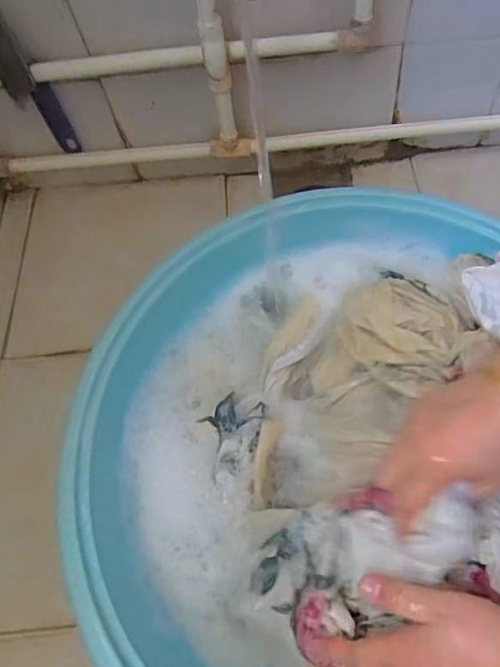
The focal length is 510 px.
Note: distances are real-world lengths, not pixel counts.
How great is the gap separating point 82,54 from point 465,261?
0.507 m

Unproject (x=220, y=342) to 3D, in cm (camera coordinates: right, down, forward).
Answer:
(-3.2, 0.9, 58.6)

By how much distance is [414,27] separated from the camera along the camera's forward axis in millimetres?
589

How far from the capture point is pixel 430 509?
1.225ft

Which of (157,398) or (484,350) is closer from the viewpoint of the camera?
(484,350)

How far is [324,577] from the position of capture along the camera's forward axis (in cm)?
42.5

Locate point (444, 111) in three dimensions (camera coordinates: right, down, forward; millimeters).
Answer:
(308, -351, 758)

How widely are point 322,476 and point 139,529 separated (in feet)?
0.577

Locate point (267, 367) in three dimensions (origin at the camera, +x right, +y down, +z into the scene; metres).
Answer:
(0.020, 0.035, 0.566)

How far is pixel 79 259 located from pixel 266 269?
332mm

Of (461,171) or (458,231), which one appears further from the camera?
(461,171)

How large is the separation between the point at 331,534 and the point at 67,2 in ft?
1.985

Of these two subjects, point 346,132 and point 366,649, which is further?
point 346,132

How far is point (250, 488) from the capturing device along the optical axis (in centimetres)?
51.5

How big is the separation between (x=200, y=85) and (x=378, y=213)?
293 millimetres

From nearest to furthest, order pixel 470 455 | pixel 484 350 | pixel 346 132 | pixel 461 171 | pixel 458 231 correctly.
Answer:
pixel 470 455 → pixel 484 350 → pixel 458 231 → pixel 346 132 → pixel 461 171

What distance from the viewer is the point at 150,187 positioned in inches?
31.83

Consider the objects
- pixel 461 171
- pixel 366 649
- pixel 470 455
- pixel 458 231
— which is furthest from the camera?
pixel 461 171

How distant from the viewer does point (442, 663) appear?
1.172 feet

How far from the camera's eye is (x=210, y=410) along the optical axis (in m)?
0.556

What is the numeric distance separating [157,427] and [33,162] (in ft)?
1.493

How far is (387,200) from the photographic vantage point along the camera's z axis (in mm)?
552

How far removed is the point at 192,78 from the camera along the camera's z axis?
0.632m
